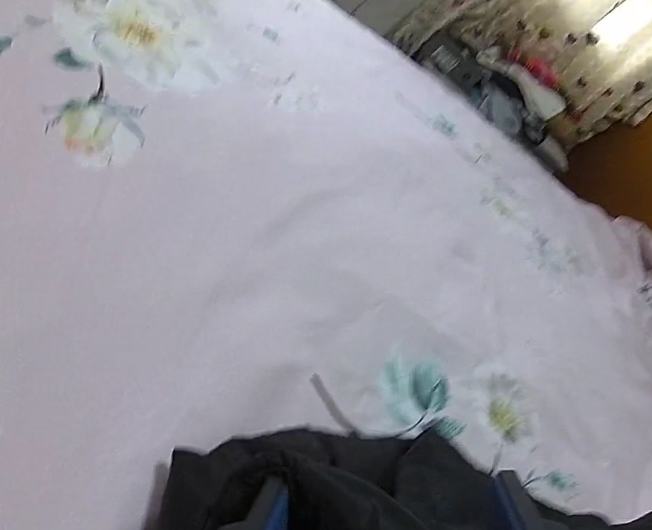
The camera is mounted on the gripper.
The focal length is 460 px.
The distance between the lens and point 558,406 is 47.8 centimetres.
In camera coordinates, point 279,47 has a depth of 59.1 centimetres.
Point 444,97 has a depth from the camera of 96.3 centimetres.
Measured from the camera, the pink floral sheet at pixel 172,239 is 28.9 centimetres away.
